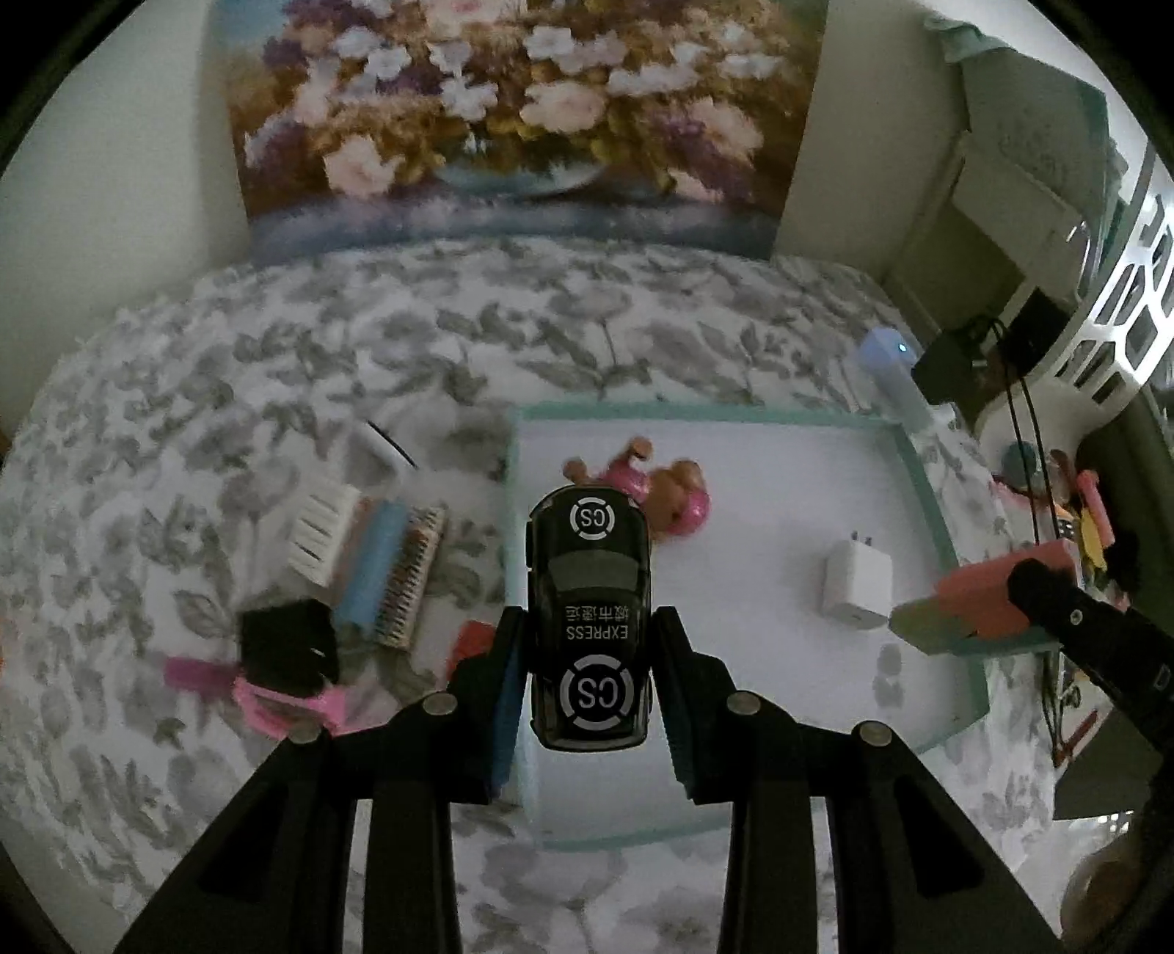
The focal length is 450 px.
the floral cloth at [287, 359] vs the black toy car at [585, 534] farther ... floral cloth
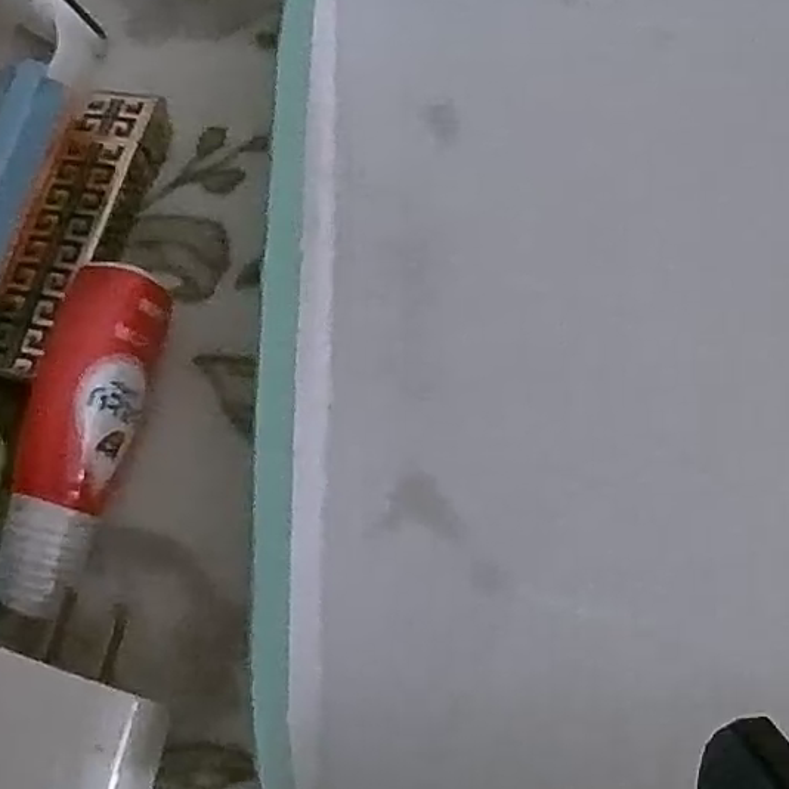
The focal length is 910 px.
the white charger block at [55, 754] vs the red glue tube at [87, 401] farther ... red glue tube
